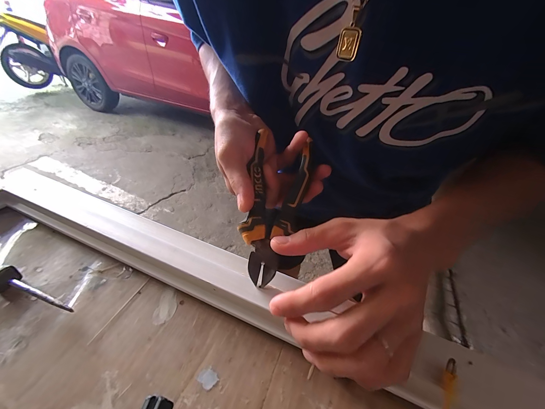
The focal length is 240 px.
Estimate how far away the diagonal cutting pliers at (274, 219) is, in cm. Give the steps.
Edge pixels: (303, 147), (271, 280)
Real size across the view ≈ 12.0 cm
Size in the image = sqrt((303 - 271)^2 + (280 - 147)^2) = 137 px
Distance = focal length * real size / size in the image = 240 * 12.0 / 137 = 21.0 cm
